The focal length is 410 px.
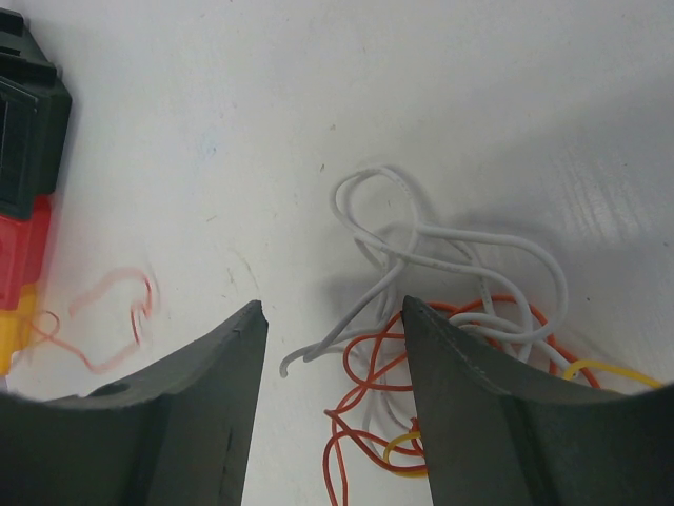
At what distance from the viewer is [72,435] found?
4.6 cm

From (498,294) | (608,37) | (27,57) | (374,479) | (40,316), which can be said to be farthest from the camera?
(40,316)

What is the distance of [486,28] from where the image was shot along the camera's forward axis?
0.413 feet

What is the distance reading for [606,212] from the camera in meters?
0.111

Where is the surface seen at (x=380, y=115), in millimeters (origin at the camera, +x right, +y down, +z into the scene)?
(16, -53, 153)

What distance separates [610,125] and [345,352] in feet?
0.401

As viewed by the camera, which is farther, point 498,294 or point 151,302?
point 151,302

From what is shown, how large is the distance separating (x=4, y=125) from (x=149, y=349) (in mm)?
202

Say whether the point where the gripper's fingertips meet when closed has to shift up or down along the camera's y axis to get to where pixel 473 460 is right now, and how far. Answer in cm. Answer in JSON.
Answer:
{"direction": "down", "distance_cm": 2.0}

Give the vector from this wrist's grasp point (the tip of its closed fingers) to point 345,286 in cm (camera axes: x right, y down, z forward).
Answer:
(0.5, -0.6, 2.3)

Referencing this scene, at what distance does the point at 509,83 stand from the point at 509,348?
0.266 ft

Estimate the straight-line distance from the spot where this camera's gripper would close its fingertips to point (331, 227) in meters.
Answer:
0.039

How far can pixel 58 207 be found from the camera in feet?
1.240

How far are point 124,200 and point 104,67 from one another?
0.317 ft

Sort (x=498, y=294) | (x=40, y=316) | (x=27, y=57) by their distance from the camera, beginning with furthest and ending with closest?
(x=40, y=316) > (x=27, y=57) > (x=498, y=294)

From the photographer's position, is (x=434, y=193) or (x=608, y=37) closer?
(x=608, y=37)

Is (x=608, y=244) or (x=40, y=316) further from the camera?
(x=40, y=316)

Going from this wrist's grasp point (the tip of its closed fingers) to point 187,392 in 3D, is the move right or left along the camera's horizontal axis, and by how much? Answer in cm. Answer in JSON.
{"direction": "left", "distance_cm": 2.5}

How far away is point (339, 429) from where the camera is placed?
0.181 m

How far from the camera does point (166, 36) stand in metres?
0.238

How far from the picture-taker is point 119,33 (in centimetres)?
27.4

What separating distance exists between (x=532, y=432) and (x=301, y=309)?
0.472 ft

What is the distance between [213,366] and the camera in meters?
0.087

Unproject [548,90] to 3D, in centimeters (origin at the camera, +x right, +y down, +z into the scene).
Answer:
(6.0, -4.8, 11.7)

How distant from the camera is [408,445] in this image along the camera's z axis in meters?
0.159

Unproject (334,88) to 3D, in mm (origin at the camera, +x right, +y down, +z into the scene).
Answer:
(-2, -69, 165)

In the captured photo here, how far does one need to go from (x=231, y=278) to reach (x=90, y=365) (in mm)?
241
